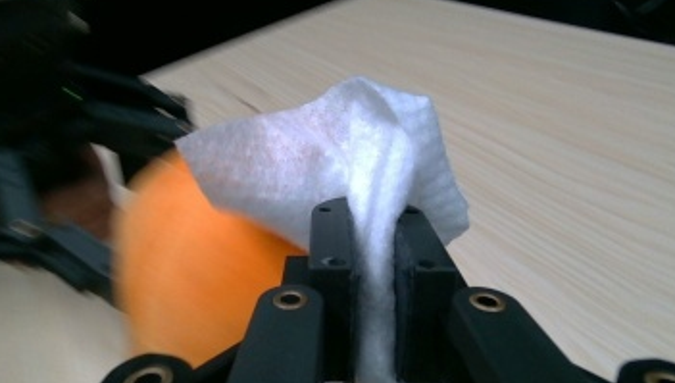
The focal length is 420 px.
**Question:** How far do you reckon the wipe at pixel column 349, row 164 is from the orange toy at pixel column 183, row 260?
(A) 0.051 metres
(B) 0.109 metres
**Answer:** (A) 0.051 metres

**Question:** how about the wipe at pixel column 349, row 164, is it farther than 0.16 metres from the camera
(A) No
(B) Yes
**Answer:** (A) No

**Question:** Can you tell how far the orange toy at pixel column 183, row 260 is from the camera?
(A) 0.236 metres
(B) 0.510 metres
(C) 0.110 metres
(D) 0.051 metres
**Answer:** (C) 0.110 metres

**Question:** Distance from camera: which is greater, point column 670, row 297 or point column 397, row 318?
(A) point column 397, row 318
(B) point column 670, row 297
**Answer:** (B) point column 670, row 297

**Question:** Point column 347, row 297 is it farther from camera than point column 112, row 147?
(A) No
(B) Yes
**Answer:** (A) No

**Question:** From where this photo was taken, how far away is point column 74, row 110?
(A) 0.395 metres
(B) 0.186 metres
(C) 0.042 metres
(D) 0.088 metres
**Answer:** (B) 0.186 metres

